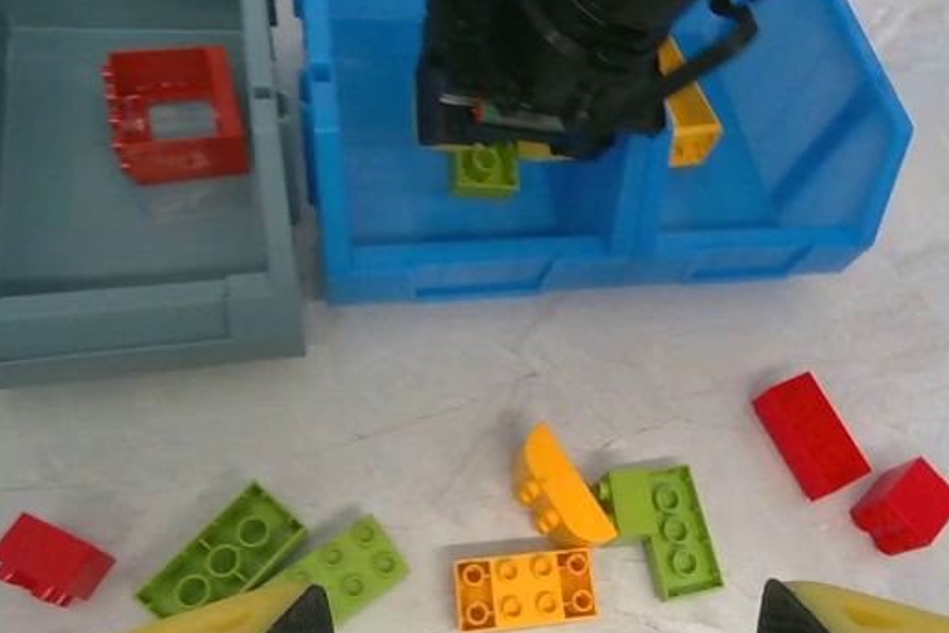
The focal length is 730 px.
- Which side of the red lego near (60,567) needs a block so the green brick near (359,565) can't slide sideways into it, right or left, from the camera's view?
- right
- From the wrist camera's view, which side of the green brick near (359,565) faces toward the gripper: right or left?
- right
- For someone looking through this camera's viewfinder, is the red lego near (60,567) on their left or right?
- left
